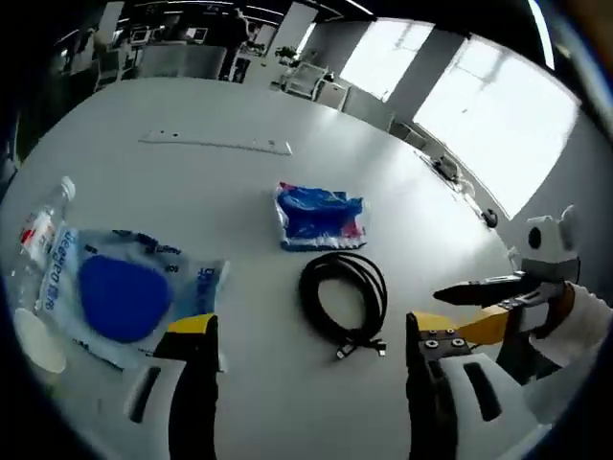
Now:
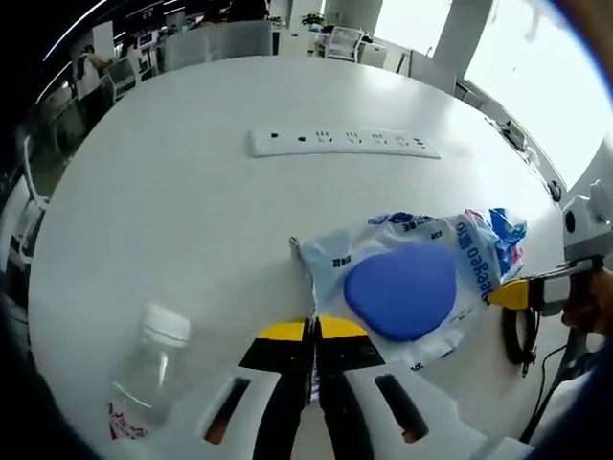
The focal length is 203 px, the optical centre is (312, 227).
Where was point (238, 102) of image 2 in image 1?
[160, 113]
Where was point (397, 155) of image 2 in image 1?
[239, 149]
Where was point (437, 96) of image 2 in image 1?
[352, 125]
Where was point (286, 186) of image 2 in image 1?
[150, 158]
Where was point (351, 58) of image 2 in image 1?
[309, 95]
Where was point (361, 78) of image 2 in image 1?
[270, 104]
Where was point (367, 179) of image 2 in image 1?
[199, 159]
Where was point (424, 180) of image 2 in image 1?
[251, 164]
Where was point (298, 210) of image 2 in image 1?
[148, 168]
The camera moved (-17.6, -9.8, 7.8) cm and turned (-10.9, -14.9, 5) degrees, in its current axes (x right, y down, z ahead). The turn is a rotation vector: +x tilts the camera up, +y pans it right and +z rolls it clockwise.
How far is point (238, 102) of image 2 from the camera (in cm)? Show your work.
In image 1: (160, 113)
Lens distortion: too large to triangulate
Depth by eye ≈ 27.1 cm
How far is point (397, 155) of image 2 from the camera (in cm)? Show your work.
In image 1: (239, 149)
Lens distortion: too large to triangulate
Depth by eye ≈ 24.5 cm
